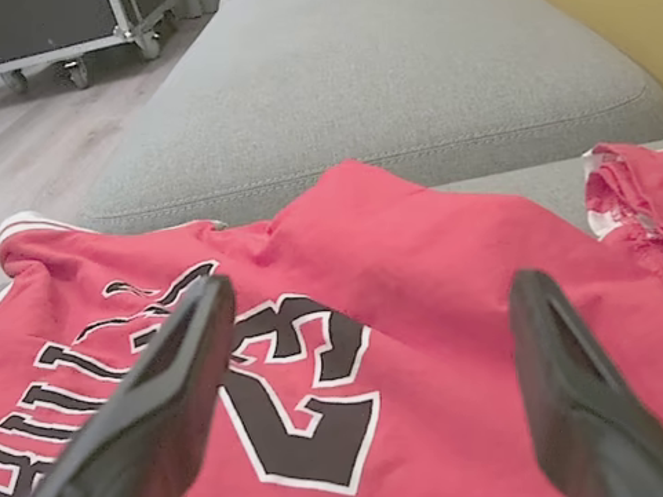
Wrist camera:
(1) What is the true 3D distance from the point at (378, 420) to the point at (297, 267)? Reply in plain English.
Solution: Taking depth into account, the point at (378, 420) and the point at (297, 267) are 10.5 cm apart.
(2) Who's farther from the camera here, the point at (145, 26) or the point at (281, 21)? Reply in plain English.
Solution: Between the point at (145, 26) and the point at (281, 21), the more distant from the lens is the point at (145, 26).
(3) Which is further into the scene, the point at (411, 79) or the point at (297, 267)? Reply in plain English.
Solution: For the point at (411, 79) versus the point at (297, 267), the deeper object is the point at (411, 79).
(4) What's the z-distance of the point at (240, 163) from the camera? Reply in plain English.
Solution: The photo places the point at (240, 163) at a depth of 59.3 cm.
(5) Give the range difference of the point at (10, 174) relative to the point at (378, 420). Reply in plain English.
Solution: Along the optical axis, the point at (10, 174) is offset behind the point at (378, 420) by 164.6 cm.
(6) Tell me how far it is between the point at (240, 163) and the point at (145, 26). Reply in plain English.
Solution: The vector from the point at (240, 163) to the point at (145, 26) has a length of 227.7 cm.
